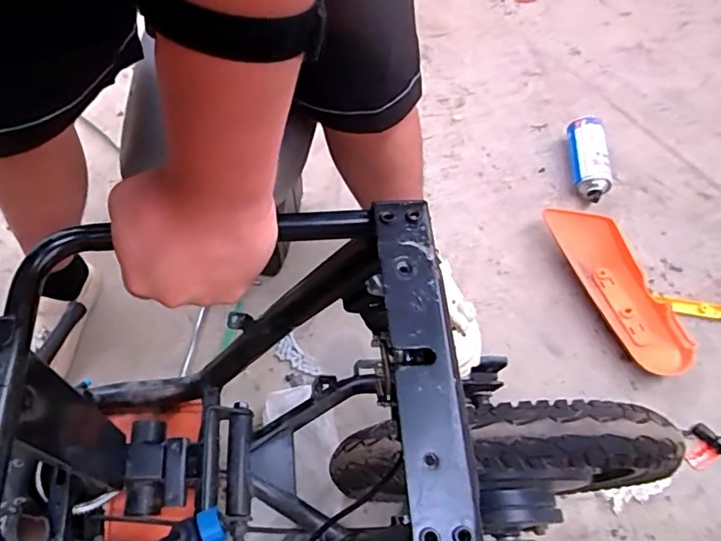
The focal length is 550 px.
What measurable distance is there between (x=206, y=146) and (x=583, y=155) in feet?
3.34

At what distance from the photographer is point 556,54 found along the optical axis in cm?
136.1

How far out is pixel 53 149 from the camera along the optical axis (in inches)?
26.93

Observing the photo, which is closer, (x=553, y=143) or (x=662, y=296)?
(x=662, y=296)

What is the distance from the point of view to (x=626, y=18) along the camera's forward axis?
1.39 m

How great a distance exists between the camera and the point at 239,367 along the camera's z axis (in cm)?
57.7

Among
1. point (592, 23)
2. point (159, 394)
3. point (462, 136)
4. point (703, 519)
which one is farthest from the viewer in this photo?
point (592, 23)

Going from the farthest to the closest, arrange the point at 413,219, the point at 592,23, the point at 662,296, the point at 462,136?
the point at 592,23 > the point at 462,136 > the point at 662,296 > the point at 413,219

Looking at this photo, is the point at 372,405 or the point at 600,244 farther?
the point at 600,244

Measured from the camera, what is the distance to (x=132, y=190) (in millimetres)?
325

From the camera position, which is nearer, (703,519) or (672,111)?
(703,519)

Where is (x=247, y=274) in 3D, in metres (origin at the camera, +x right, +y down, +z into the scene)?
(-0.073, 0.003, 0.347)

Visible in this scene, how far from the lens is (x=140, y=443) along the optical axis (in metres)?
0.57

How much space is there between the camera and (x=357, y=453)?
0.59 meters

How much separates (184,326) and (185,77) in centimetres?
84.0

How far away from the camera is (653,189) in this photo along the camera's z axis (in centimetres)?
118.5

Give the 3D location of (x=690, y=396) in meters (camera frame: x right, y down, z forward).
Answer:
(0.551, 0.215, 0.993)

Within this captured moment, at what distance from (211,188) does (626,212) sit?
104.7cm

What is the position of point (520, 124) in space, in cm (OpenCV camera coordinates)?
(34.5, -32.0, 127.9)

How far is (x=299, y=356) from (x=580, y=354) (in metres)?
0.50

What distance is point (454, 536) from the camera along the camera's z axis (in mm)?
268

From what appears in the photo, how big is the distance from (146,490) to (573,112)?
1181 millimetres

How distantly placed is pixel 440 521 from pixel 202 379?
42.1 centimetres
